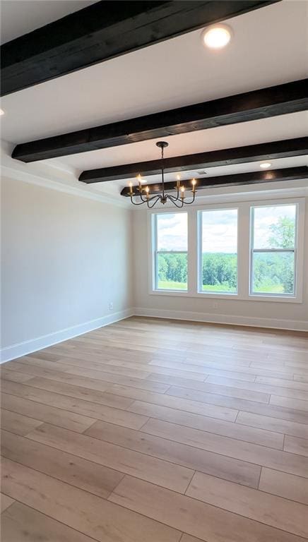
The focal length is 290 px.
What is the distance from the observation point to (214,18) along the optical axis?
55.5 inches

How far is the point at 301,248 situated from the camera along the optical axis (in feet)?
16.4

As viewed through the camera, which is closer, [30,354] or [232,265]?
[30,354]

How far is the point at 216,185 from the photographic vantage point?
15.6ft

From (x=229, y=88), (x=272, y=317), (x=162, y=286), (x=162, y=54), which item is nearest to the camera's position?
(x=162, y=54)

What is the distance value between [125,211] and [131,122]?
11.3ft

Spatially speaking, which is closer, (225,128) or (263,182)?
(225,128)

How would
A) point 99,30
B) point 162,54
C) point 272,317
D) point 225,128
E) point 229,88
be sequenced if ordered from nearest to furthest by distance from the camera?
point 99,30 → point 162,54 → point 229,88 → point 225,128 → point 272,317

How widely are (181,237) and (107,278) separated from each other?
5.68 ft

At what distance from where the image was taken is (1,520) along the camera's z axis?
60.2 inches

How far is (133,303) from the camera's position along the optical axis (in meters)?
6.55

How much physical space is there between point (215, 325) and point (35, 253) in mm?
3393

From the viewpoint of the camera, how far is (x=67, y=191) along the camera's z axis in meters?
4.60

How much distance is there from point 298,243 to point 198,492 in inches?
171

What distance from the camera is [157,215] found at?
6277 mm

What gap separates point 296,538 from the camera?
1417 millimetres

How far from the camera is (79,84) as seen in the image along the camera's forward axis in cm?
218

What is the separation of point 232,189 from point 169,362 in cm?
313

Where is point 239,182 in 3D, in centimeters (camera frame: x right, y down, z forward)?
(134, -138, 459)

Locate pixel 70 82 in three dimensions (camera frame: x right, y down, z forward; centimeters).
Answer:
(-62, -139, 216)

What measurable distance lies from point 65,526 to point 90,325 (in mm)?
3794

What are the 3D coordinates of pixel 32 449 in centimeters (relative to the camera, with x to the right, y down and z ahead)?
(-87, 127, 209)
